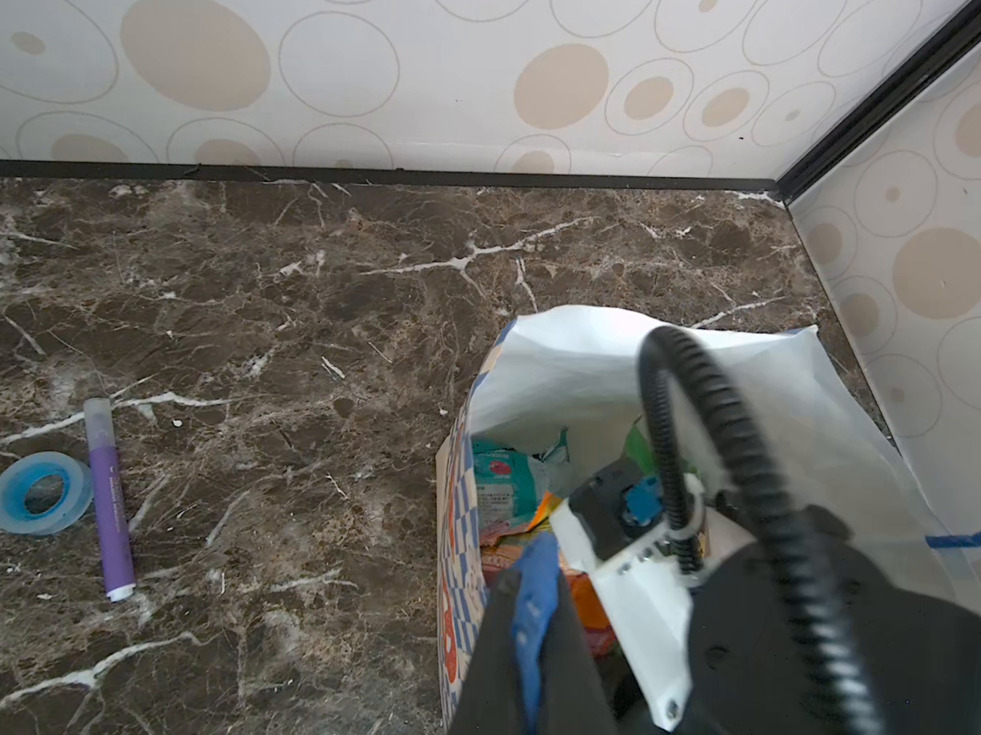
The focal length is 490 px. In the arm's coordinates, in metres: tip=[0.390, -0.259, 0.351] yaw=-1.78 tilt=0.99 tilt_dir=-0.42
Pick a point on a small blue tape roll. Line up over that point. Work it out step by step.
Small blue tape roll: pixel (43, 465)
Spot straight below the gripper: (384, 603)
Offset right in the image ≈ -0.239 m
Offset up in the image ≈ 0.080 m
Image right, in the arm's axes = (cos(yaw), sin(yaw)) = (cos(-1.78), sin(-1.78)) = (-0.208, -0.978)
Image up, in the arm's axes = (-sin(yaw), cos(yaw)) = (0.978, -0.208)
Move = offset right × image right + offset up × image up = -0.239 × (-0.208, -0.978) + 0.080 × (0.978, -0.208) = (0.128, 0.217) m
New position = tip + move = (0.390, -0.259) + (0.128, 0.217) = (0.518, -0.042) m
Distance to move = √(0.128² + 0.217²) = 0.252 m
Lined up to begin with (within 0.02 m)? 0.252 ≥ 0.02, so no
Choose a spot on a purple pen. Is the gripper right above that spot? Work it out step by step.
Purple pen: pixel (117, 566)
Spot straight below the gripper: (384, 603)
Offset right in the image ≈ -0.178 m
Offset up in the image ≈ 0.023 m
Image right, in the arm's axes = (cos(yaw), sin(yaw)) = (cos(-1.78), sin(-1.78)) = (-0.208, -0.978)
Image up, in the arm's axes = (-sin(yaw), cos(yaw)) = (0.978, -0.208)
Move = offset right × image right + offset up × image up = -0.178 × (-0.208, -0.978) + 0.023 × (0.978, -0.208) = (0.060, 0.169) m
New position = tip + move = (0.390, -0.259) + (0.060, 0.169) = (0.450, -0.090) m
Distance to move = √(0.060² + 0.169²) = 0.179 m
Lined up (within 0.02 m)? 0.179 ≥ 0.02, so no
